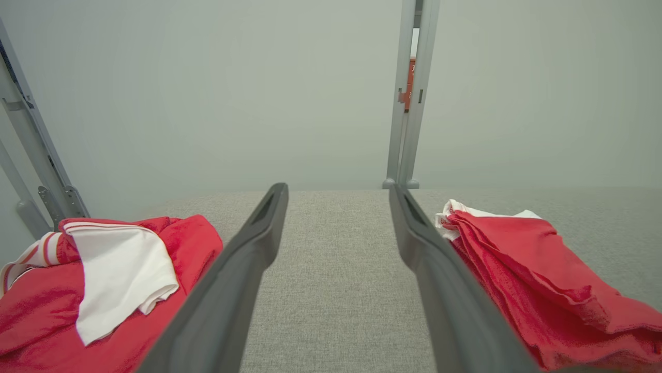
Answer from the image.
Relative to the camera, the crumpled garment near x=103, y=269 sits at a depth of twenty-three centimetres.
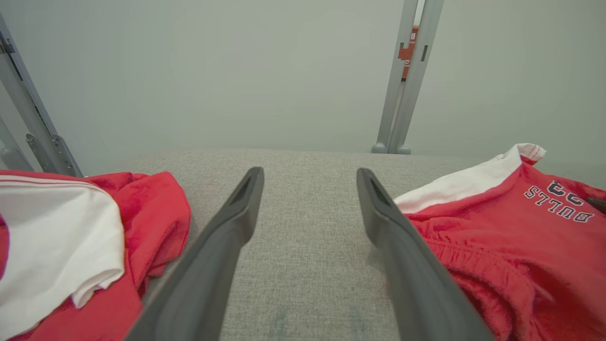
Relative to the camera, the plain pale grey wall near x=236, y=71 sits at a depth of fifty-seven centimetres.
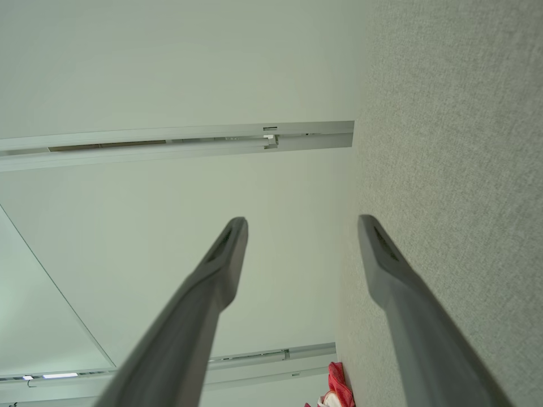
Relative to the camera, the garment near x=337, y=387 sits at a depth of fifty-three centimetres.
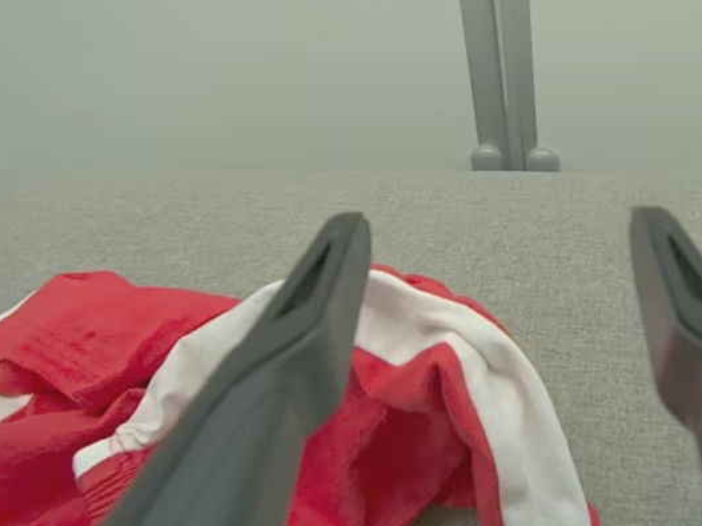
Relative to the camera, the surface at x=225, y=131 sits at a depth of ninety-two centimetres.
